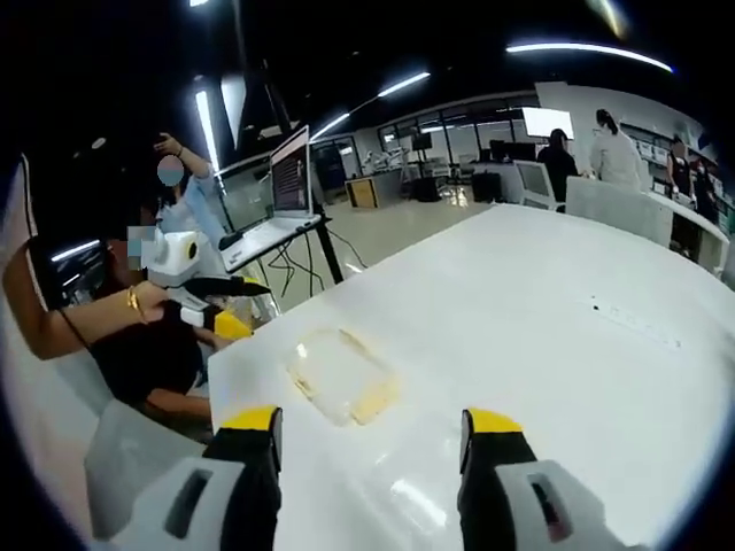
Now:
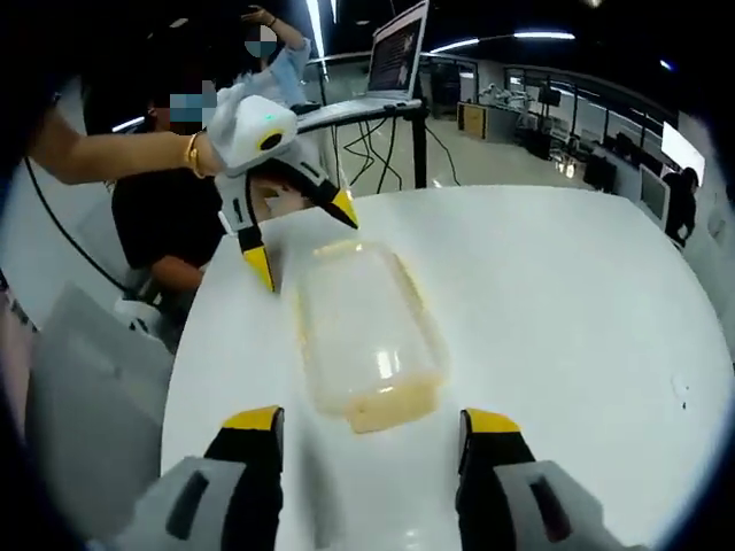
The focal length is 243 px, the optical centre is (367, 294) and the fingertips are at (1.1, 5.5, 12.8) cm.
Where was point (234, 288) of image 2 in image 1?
[240, 385]
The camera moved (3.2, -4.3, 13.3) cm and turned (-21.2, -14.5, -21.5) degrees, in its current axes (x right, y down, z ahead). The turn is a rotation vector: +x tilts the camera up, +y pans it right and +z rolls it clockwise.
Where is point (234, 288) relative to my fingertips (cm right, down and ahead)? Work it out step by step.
Match in image 1: (240, 385)
Lens distortion: too large to triangulate
Depth by eye: about 26.1 cm
Right of the camera: about -16.0 cm
Down from the camera: about -0.6 cm
Offset = (right, down, depth) - fingertips = (-16.0, -0.6, 26.1) - (1.1, 5.5, 12.8) = (-17.1, -6.1, 13.3) cm
Would the fingertips close on that exact spot? no
